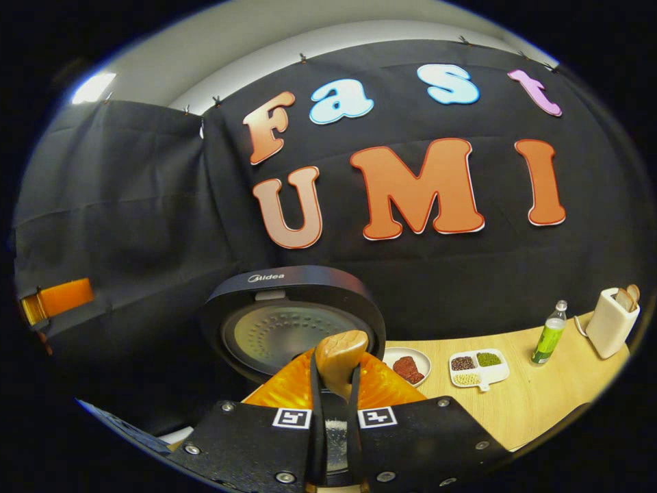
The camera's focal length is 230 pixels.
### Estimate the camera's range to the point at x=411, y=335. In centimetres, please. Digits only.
64

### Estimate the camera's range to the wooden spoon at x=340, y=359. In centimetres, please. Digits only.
11

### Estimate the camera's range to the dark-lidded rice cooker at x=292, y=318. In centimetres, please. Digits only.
22

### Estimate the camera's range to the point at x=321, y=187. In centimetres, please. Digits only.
68

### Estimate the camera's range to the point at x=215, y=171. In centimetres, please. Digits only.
75

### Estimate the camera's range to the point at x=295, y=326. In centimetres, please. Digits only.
23

